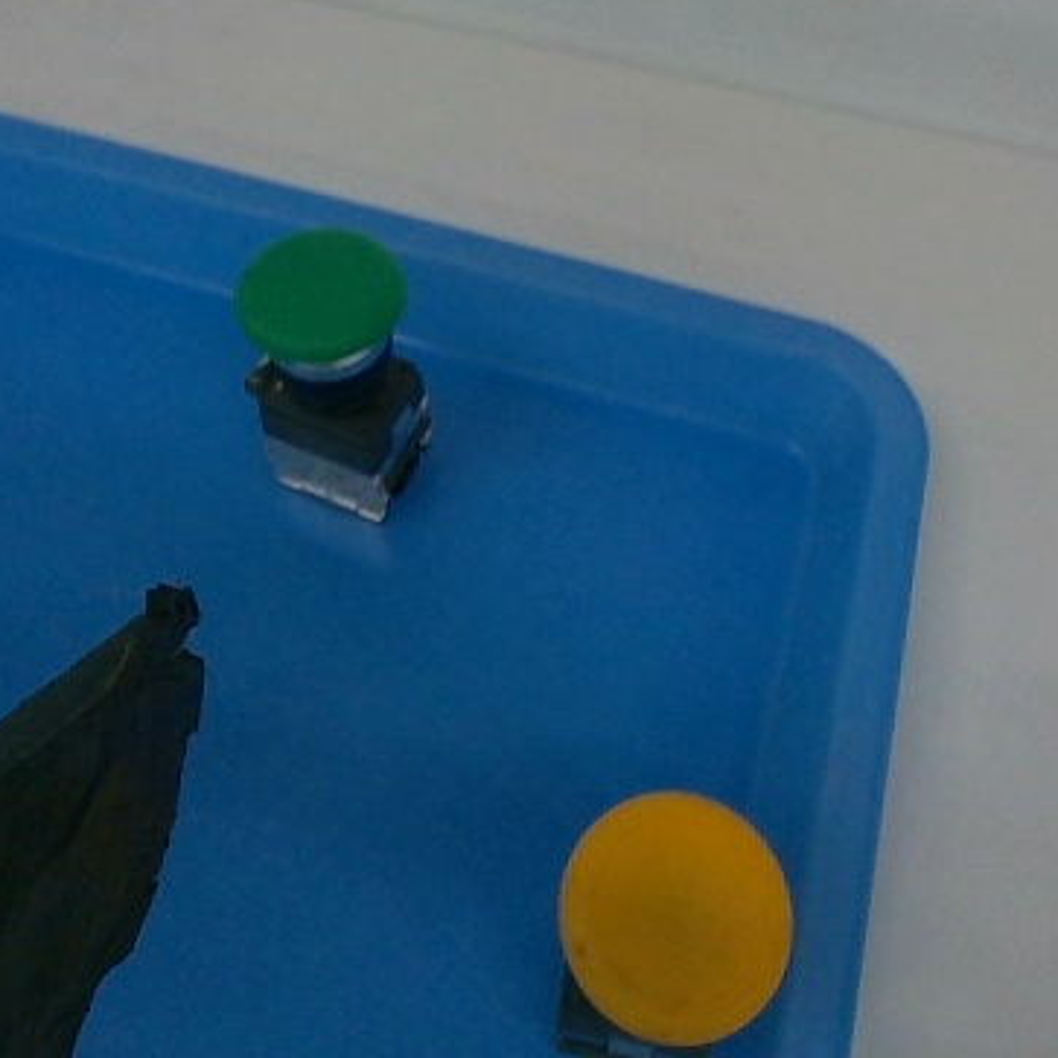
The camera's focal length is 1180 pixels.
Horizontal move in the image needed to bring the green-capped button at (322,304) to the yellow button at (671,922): right.
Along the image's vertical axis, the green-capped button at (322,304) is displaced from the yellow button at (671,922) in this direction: up.
